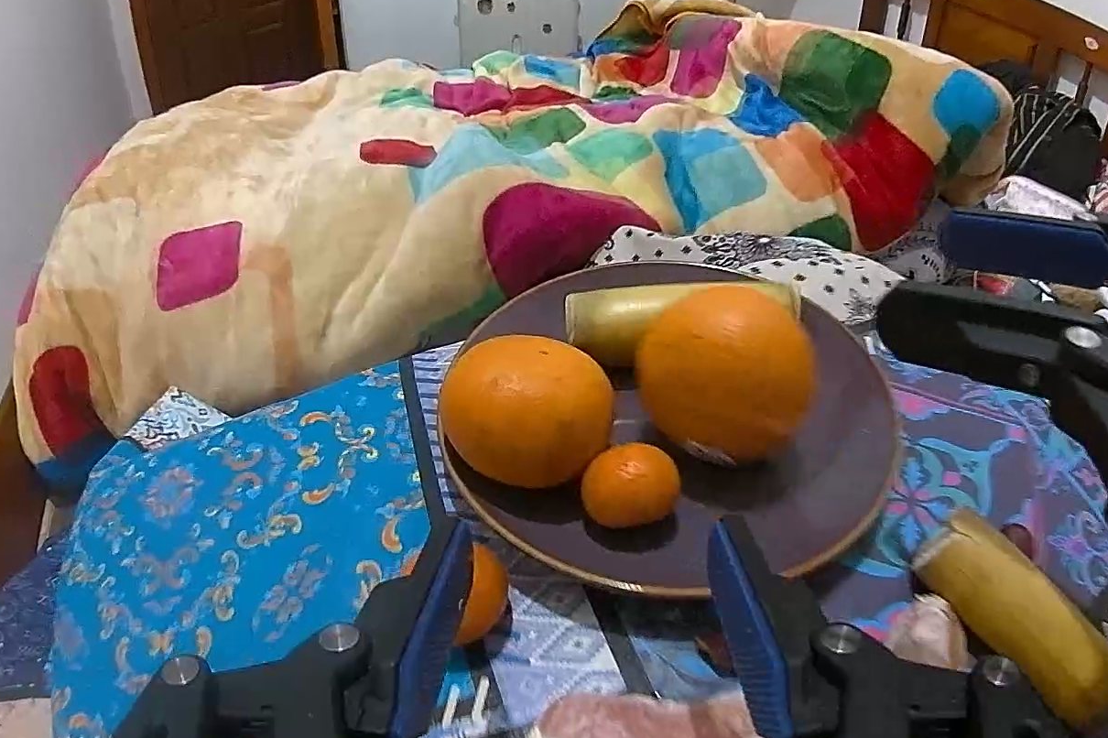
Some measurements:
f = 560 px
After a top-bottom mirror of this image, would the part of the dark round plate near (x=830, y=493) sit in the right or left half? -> right
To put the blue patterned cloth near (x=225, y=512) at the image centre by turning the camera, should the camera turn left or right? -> left
